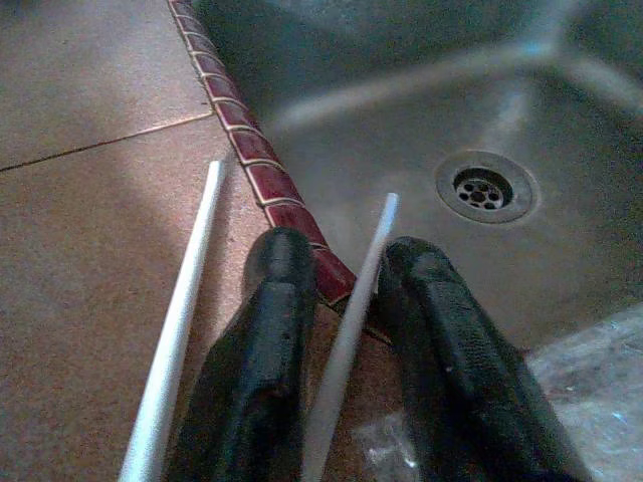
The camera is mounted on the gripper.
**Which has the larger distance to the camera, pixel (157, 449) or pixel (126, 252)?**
Pixel (126, 252)

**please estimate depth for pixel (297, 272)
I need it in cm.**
8.9 cm

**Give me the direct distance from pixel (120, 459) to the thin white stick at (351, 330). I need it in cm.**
5.6 cm

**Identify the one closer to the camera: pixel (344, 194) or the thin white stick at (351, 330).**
The thin white stick at (351, 330)

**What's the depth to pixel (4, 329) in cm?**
10.4 cm

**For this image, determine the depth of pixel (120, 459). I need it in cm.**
8.5 cm

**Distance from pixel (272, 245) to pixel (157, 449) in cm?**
5.1 cm

